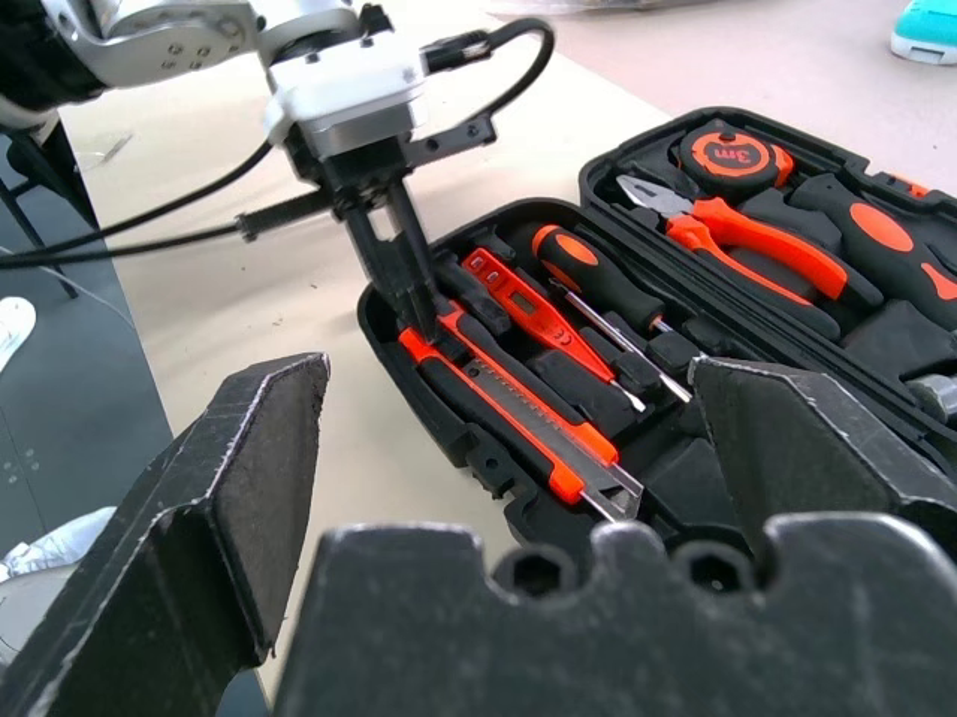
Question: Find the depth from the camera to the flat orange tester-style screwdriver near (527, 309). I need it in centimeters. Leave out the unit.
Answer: 29.2

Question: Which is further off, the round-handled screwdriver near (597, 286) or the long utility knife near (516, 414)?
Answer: round-handled screwdriver

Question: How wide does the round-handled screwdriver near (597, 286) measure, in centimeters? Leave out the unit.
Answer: 2.2

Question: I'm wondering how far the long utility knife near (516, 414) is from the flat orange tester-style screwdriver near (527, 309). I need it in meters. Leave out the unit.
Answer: 0.062

